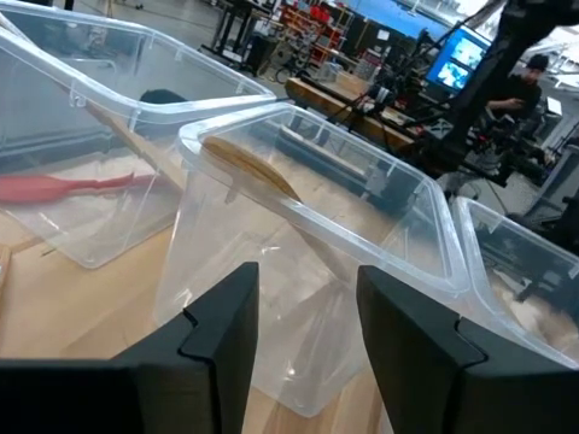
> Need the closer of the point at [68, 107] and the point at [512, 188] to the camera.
point at [68, 107]
